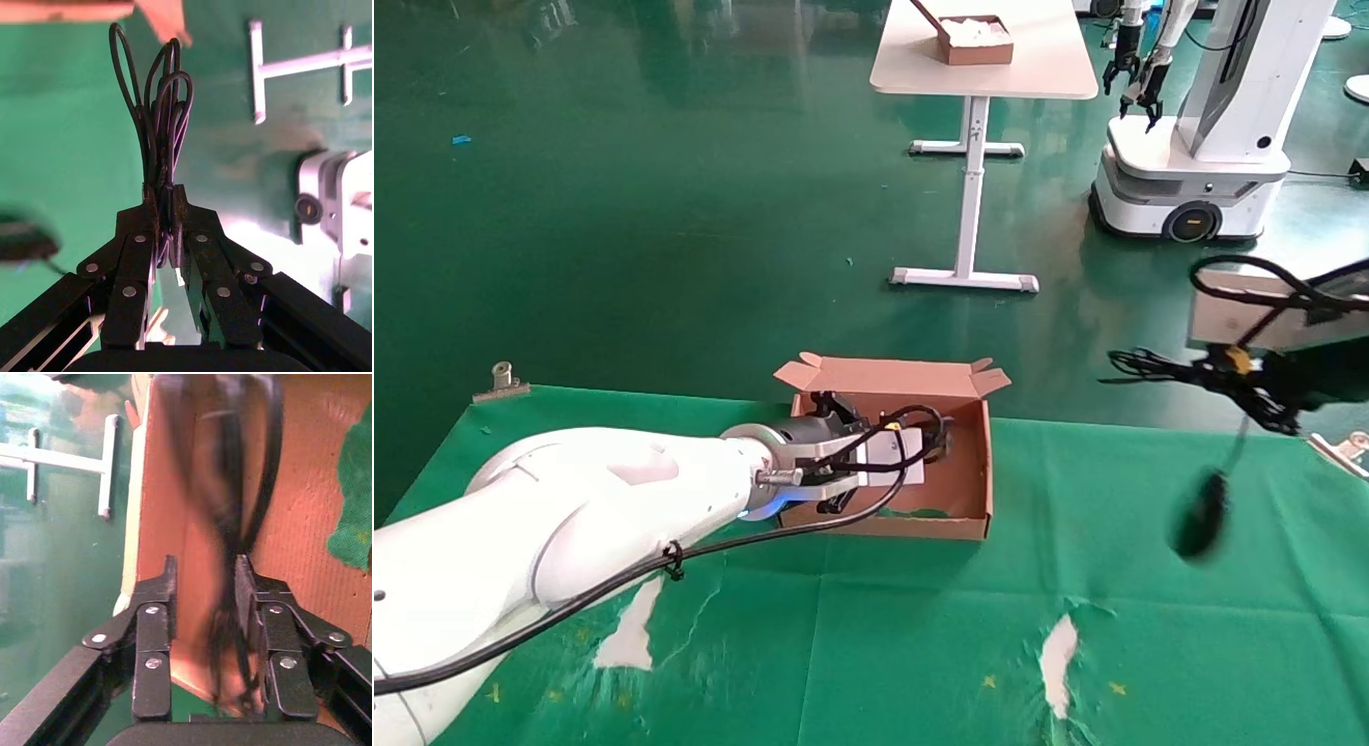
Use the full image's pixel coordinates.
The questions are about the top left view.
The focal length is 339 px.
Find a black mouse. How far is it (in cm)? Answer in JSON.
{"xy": [11, 236], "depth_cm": 38.9}
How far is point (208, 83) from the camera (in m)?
0.526
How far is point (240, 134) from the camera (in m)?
0.579
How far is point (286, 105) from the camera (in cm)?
63.9
